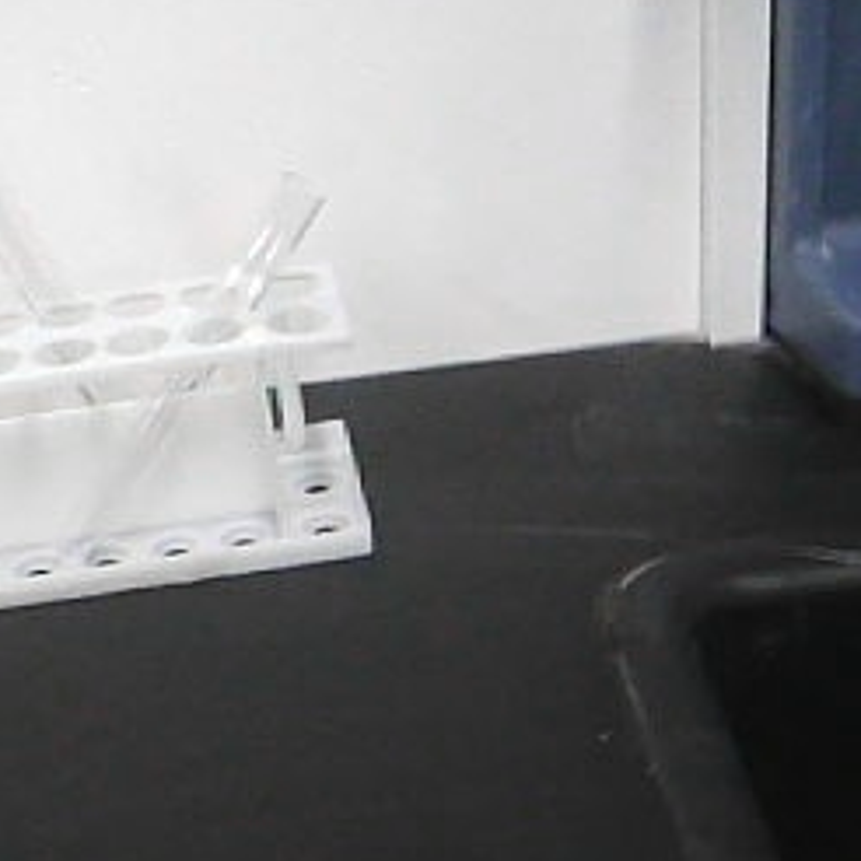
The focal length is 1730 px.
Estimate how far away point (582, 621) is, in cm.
61.9
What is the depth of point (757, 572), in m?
0.631
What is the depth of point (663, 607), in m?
0.620
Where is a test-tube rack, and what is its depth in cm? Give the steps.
Position in the image: (103, 446)
Endpoints: (40, 313), (80, 597)
Span in the image = √((80 − 40)² + (597 − 313)²) = 287 px
True span ≈ 11.1 cm
Distance = focal length × true span ÷ span in the image = 1730 × 11.1 ÷ 287 = 66.9 cm
